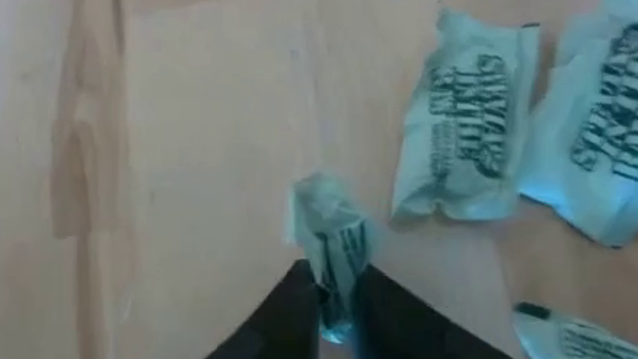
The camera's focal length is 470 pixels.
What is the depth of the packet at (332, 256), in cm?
10.4
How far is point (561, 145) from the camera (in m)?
0.104
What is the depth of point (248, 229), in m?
0.118
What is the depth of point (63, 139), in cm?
13.2
